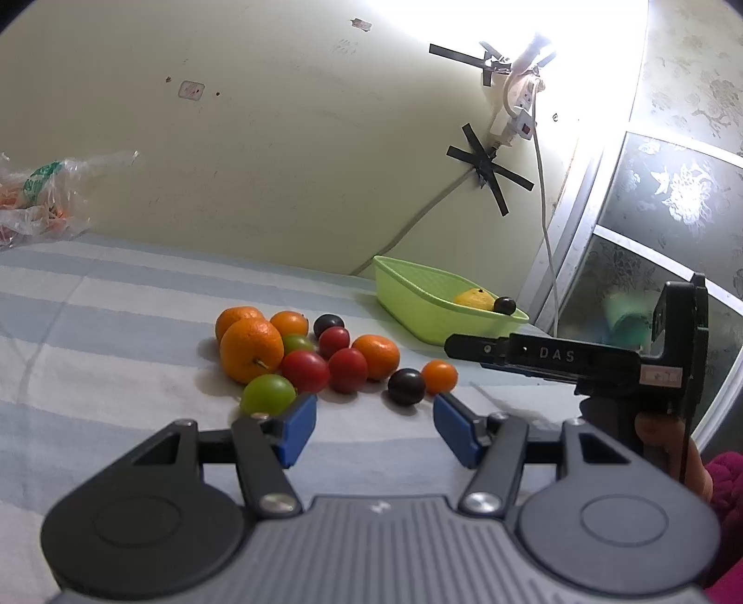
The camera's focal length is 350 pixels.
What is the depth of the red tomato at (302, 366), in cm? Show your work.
True size ≈ 3.0 cm
Edge pixels: (290, 352), (322, 388)
Size in the image = √((322 − 290)² + (388 − 352)²) = 48 px
Distance = focal length × true size ÷ size in the image = 350 × 3.0 ÷ 48 = 21.9 cm
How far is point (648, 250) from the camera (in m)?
0.547
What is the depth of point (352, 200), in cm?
51.0
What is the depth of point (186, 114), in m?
0.346
